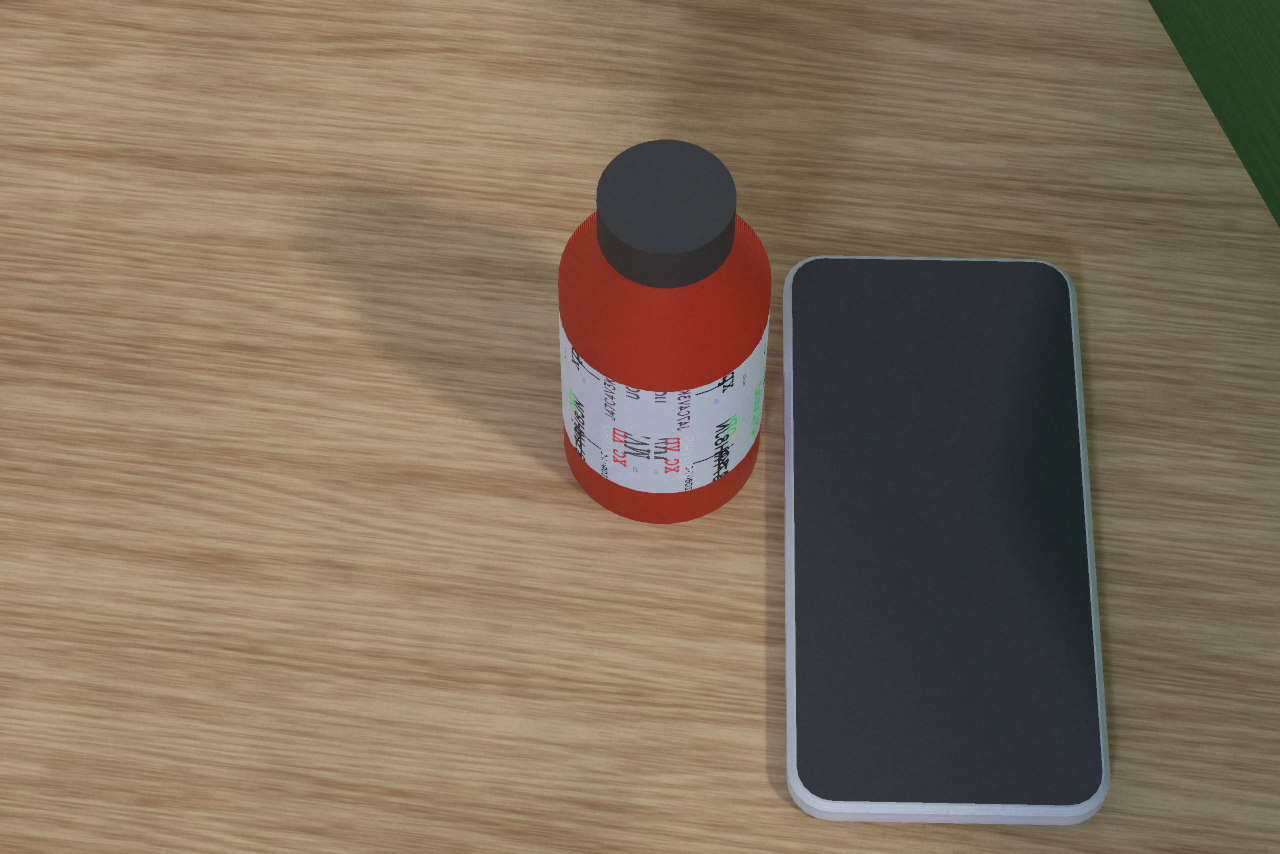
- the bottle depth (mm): 624
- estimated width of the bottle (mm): 46
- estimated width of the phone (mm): 72
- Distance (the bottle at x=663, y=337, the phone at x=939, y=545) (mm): 96
